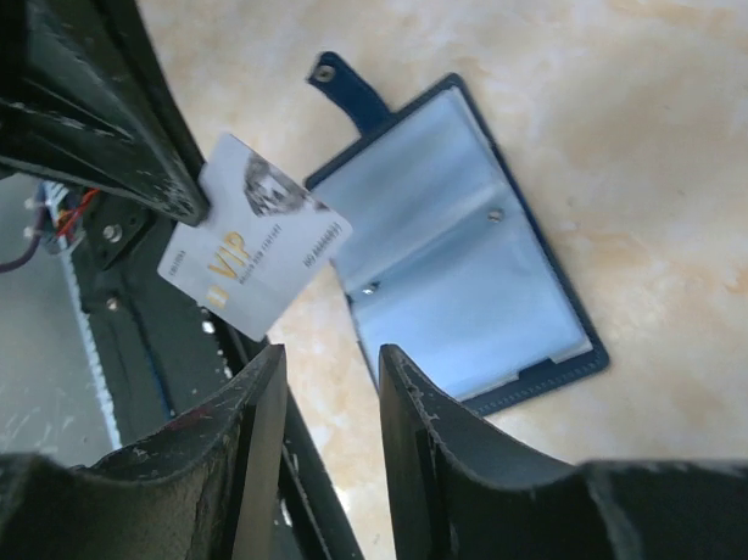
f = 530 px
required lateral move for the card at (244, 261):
left
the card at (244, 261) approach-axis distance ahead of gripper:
6 cm
